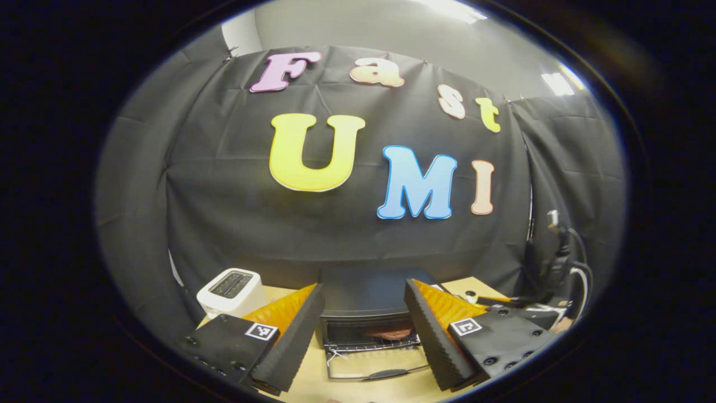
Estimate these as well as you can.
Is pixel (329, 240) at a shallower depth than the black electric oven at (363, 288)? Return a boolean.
False

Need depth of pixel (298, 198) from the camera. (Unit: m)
0.599

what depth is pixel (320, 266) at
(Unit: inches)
25.8

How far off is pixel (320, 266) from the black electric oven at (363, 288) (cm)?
29.0

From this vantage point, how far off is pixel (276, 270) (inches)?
24.9

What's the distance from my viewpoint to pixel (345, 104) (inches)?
23.9

